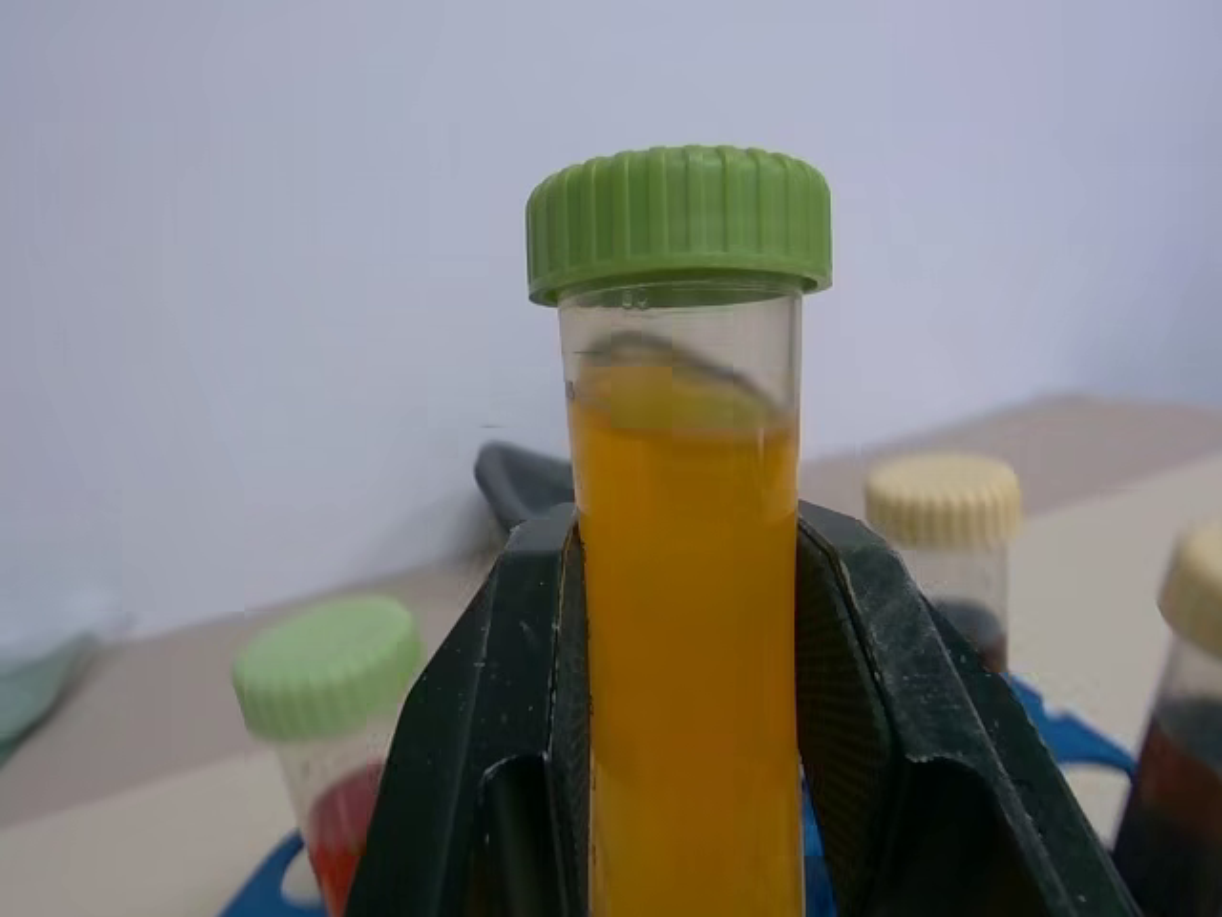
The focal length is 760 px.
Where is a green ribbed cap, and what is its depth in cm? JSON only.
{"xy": [663, 209], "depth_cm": 6.7}
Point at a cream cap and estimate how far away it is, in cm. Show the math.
Pixel: (957, 501)
Edge pixels: (865, 501), (1020, 501)
Size in the image = 1020 − 865 = 155 px
True size ≈ 3.4 cm
Depth = focal length × true size / size in the image = 760 × 3.4 / 155 = 16.7 cm
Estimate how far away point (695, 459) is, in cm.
7.5
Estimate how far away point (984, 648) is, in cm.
16.9
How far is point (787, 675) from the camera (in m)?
0.081
